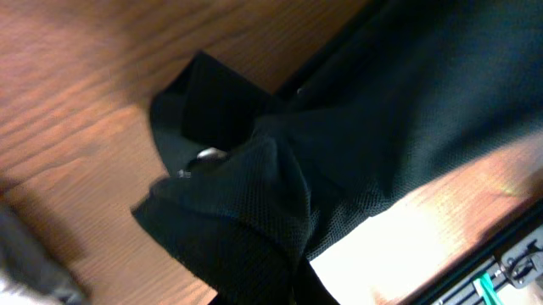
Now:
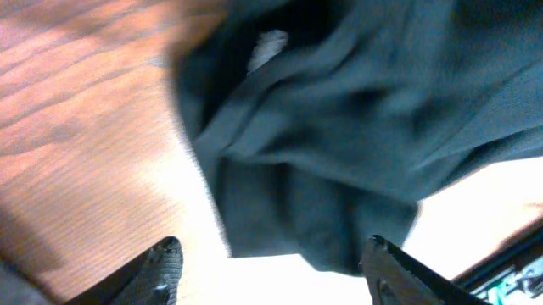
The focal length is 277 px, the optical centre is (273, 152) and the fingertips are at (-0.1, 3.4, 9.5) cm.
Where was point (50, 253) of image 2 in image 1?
[79, 245]
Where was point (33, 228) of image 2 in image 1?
[67, 223]
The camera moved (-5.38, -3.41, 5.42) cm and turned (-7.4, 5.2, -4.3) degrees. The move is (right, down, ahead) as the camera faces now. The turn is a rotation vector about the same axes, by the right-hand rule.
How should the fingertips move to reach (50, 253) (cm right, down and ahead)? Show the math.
Match in image 1: (79, 245)
Lens distortion: small
Without the rotation = (79, 245) rotated by (7.4, -5.2, 4.3) degrees = (41, 196)
Parallax in y = 196 - 253 = -57 px
Pixels from centre = 196 - 152 = 44 px
Depth = (focal length × move down - pixels from centre × move ahead) / parallax = (277 × (-3.41) - 44 × 5.42) / (-57) = (-944.57 - 238.48) / (-57) = -1183.05 / (-57) = 20.8 cm
Right of the camera ≈ -17.1 cm
Down from the camera ≈ 7.7 cm
Offset = (right, down, depth) - fingertips = (-17.1, 7.7, 20.8) - (-0.1, 3.4, 9.5) = (-17.0, 4.3, 11.3) cm
Between the fingers? no
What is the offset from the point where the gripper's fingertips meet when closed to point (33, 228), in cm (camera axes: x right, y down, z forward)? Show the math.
Match in image 1: (67, 223)
Lens distortion: small
Without the rotation = (67, 223) rotated by (7.4, -5.2, 4.3) degrees = (26, 173)
Parallax in y = 173 - 228 = -55 px
Pixels from centre = 173 - 152 = 21 px
Depth = (focal length × move down - pixels from centre × move ahead) / parallax = (277 × (-3.41) - 21 × 5.42) / (-55) = (-944.57 - 113.82) / (-55) = -1058.39 / (-55) = 19.2 cm
Right of the camera ≈ -16.9 cm
Down from the camera ≈ 5.3 cm
Offset = (right, down, depth) - fingertips = (-16.9, 5.3, 19.2) - (-0.1, 3.4, 9.5) = (-16.8, 1.9, 9.7) cm
Between the fingers? no
